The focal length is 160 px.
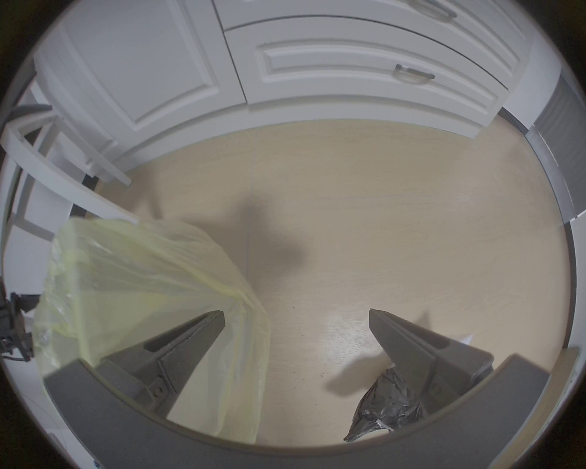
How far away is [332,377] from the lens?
20.2 cm

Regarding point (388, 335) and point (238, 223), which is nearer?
point (388, 335)

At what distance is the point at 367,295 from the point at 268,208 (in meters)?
0.239

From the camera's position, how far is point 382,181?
301mm

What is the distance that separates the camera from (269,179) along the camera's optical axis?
1.079 ft

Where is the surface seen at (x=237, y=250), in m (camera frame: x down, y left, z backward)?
(0.029, 0.105, -0.289)

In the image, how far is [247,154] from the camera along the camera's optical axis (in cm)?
36.1

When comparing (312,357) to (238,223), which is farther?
(238,223)

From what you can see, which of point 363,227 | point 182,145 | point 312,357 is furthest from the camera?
point 182,145

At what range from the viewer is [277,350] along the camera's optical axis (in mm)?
228

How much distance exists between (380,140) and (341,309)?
0.403 metres

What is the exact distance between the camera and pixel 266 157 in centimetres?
35.0

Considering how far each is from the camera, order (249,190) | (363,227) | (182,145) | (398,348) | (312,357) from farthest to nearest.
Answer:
(182,145) > (249,190) > (363,227) > (312,357) > (398,348)

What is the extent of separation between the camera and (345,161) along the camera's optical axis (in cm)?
32.5

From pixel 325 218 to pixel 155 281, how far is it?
37.5cm

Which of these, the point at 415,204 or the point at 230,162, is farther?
the point at 230,162

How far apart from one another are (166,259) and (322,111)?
513 mm

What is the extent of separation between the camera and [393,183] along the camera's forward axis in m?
0.297

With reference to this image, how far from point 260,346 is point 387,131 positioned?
57.7 cm

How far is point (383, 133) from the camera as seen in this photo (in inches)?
13.62

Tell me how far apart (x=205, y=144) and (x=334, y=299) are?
52.3 centimetres

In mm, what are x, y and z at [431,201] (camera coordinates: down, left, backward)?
(-74, -305, -276)

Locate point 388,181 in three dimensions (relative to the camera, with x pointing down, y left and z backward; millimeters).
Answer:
(-114, -206, -299)
